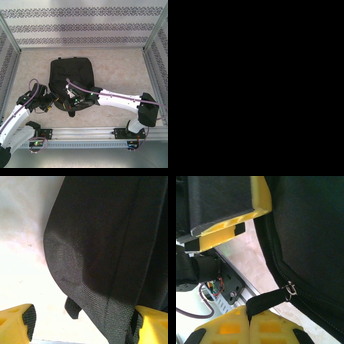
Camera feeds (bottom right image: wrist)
Give me the depth of pixel column 221, row 327.
A) 114 millimetres
B) 67 millimetres
C) 23 millimetres
D) 39 millimetres
B

how far away is the black zipper pull strap seen at column 268, row 300 from the camera in this shot
A) 88 millimetres
B) 34 millimetres
C) 21 millimetres
D) 55 millimetres
A

Roughly how far is the black zipper pull strap seen at column 268, row 300 from pixel column 251, row 235 in the actual scene?
A) 108 millimetres
B) 207 millimetres
B

Could you check which is nearer to the camera, pixel column 246, row 265 or pixel column 182, row 233?
A) pixel column 182, row 233
B) pixel column 246, row 265
A

How far off is pixel column 248, row 290 from whoever took this picture?
A) 1031 millimetres
B) 548 millimetres
C) 155 millimetres
D) 291 millimetres
D

hey which is further back, pixel column 270, row 202 or pixel column 251, row 235
A) pixel column 251, row 235
B) pixel column 270, row 202
A

